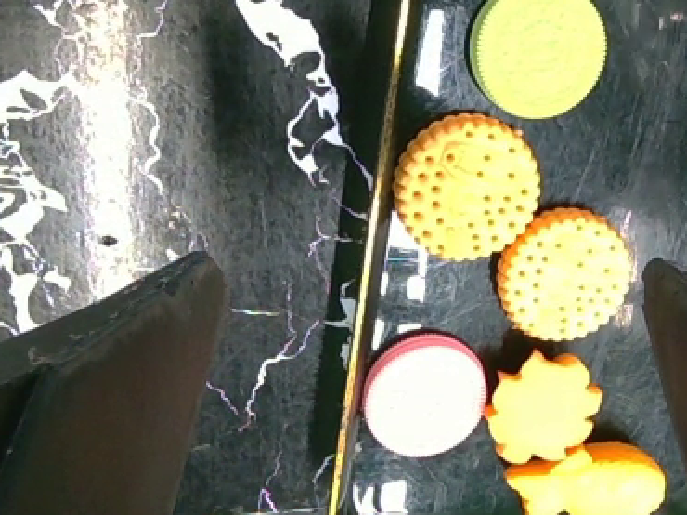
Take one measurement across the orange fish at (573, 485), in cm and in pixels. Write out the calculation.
Physical size ≈ 6.1 cm
Endpoints: (513, 487), (665, 484)
Size in pixels = √((665 − 513)² + (487 − 484)²) = 152 px
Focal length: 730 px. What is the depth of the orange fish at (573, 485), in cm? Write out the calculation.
Distance from the camera = focal length × physical size / size in pixels = 730 × 6.1 / 152 = 29.3 cm
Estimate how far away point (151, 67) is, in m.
0.22
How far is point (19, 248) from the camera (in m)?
0.22
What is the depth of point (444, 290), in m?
0.25
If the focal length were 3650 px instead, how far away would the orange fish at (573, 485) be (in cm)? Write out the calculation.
Distance from the camera = focal length × physical size / size in pixels = 3650 × 6.1 / 152 = 146.5 cm
